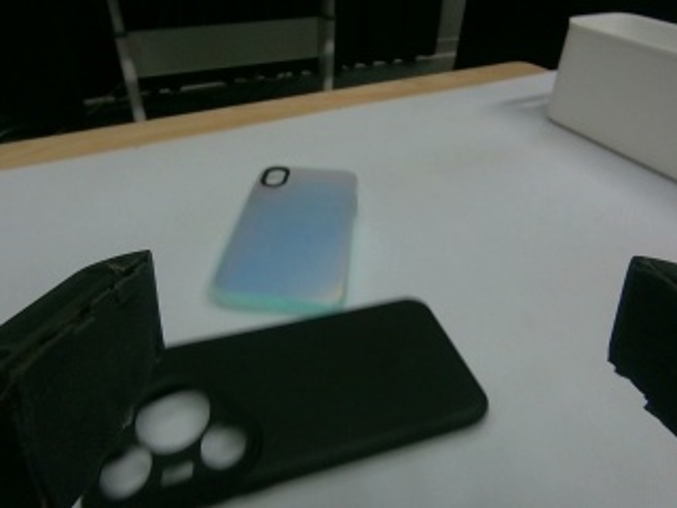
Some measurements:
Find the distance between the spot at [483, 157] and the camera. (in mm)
From where the picture was taken, the spot at [483, 157] is about 405 mm away.

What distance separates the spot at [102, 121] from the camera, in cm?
The distance from the camera to the spot at [102, 121] is 180.8 cm.

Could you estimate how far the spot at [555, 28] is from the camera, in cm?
The camera is separated from the spot at [555, 28] by 123.7 cm.

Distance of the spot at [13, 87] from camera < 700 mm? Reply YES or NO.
NO.

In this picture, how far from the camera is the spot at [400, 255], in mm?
The distance from the camera to the spot at [400, 255] is 292 mm.

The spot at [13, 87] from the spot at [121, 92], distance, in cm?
Measured in 3D, the distance from the spot at [13, 87] to the spot at [121, 92] is 38.0 cm.

